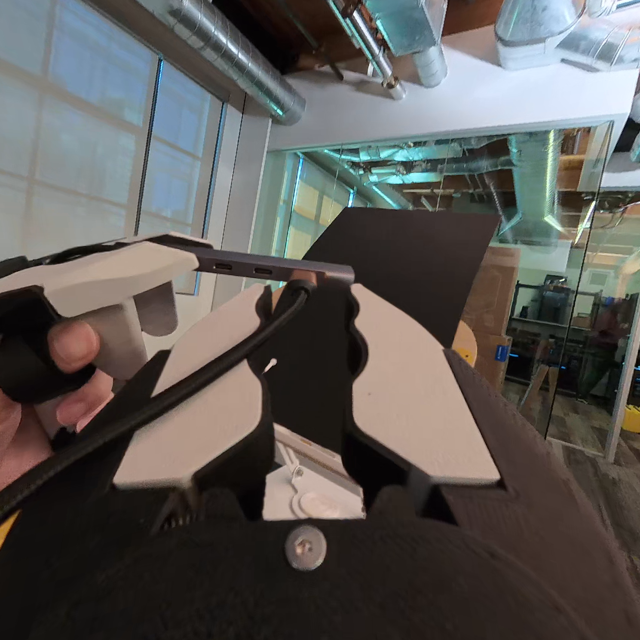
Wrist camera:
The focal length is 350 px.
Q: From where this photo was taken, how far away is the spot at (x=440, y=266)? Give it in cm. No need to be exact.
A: 51 centimetres
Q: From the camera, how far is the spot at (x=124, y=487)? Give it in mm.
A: 62 millimetres
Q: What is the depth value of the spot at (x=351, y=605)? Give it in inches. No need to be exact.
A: 2 inches
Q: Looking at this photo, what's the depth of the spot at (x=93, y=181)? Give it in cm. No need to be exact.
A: 268 centimetres
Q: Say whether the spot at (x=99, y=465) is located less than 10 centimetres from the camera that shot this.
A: yes
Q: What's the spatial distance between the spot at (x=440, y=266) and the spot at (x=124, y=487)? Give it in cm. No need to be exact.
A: 51 centimetres
